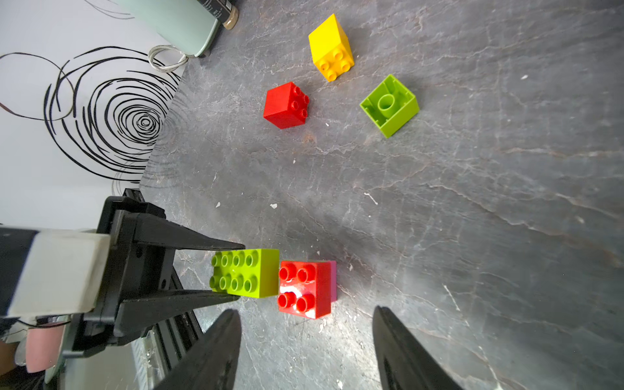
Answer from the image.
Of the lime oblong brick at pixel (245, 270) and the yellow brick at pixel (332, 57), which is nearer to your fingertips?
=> The lime oblong brick.
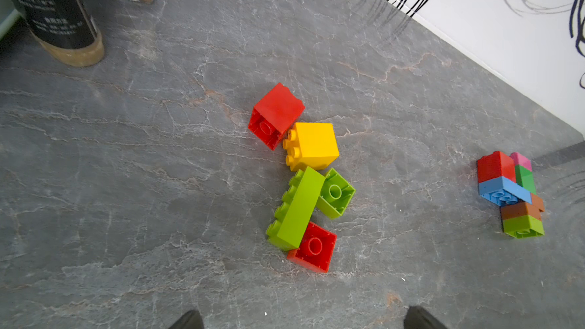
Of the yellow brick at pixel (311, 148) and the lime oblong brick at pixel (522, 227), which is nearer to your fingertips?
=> The yellow brick.
